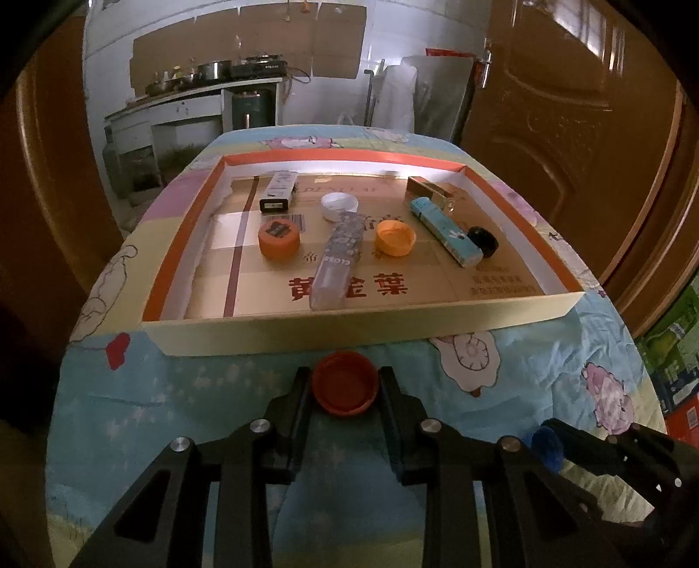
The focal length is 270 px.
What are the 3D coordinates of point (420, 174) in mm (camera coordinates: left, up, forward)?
(-92, 163, 298)

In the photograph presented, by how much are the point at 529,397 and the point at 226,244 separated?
0.236m

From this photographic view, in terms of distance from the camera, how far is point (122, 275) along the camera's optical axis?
15.7cm

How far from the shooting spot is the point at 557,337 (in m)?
0.161

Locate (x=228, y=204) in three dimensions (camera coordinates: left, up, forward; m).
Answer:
(0.113, 0.096, 0.226)

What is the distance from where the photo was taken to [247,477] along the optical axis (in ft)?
0.185

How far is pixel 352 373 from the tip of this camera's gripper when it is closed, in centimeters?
1.0

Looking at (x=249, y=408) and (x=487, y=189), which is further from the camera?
(x=487, y=189)

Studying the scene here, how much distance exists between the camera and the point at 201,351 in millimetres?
124

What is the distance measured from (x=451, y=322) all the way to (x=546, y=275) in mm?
142

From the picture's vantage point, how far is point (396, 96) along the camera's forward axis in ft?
3.469

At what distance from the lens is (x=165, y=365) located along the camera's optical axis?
0.397 ft

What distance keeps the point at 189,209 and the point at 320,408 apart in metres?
0.167

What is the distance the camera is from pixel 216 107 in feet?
3.609

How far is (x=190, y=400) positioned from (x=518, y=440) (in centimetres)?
14.1

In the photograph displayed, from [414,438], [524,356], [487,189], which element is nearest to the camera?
[414,438]

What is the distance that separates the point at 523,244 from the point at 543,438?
0.191 m

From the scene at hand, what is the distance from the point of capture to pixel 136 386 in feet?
0.358

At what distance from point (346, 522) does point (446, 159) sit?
1.707 feet

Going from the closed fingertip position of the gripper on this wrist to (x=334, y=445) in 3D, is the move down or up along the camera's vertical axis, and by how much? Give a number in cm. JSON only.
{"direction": "down", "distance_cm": 2.9}

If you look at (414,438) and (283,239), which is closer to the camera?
(414,438)

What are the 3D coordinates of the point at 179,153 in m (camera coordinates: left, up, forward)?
(1.195, 1.086, 1.414)

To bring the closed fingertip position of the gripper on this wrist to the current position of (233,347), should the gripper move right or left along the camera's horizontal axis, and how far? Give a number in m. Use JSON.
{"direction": "left", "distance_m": 0.057}

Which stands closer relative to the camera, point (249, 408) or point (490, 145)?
point (249, 408)

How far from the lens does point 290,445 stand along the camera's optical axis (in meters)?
0.074

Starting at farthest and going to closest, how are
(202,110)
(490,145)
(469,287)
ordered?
(202,110)
(490,145)
(469,287)

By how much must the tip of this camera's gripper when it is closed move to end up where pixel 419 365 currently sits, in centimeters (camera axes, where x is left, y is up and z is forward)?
(-4.0, 0.2, 1.0)
